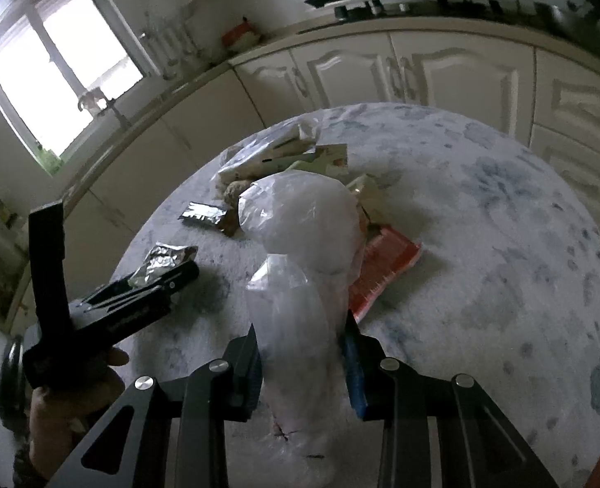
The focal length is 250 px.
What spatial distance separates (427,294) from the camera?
0.137 meters

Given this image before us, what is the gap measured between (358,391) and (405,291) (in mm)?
90

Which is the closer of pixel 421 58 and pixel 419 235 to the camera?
pixel 419 235

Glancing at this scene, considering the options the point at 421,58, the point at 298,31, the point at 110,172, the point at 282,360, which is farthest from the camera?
the point at 110,172

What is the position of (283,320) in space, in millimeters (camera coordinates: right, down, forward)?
(-6, 29, 92)

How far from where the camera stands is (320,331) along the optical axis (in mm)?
93

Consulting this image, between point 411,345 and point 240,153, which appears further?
point 240,153

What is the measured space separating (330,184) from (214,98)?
1.187 m

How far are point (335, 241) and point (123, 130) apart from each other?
1.624 metres

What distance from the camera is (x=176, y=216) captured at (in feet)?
1.043

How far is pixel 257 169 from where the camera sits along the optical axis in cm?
24.2

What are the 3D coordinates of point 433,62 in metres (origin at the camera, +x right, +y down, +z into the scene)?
(0.357, -0.490, 0.479)

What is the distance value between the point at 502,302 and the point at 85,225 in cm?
122.6

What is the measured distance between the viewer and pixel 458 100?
0.524 metres

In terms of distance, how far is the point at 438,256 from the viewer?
0.148 metres

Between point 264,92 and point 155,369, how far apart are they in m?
1.183

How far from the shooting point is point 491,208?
0.149 m

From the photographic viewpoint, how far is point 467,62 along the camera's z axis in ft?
1.348

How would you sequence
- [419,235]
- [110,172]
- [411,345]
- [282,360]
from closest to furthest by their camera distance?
1. [282,360]
2. [411,345]
3. [419,235]
4. [110,172]

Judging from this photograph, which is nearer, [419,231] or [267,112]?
[419,231]

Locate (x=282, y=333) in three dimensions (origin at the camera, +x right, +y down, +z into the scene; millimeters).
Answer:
(-7, 34, 92)

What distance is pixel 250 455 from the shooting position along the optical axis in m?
0.114

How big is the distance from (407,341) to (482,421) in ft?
0.266
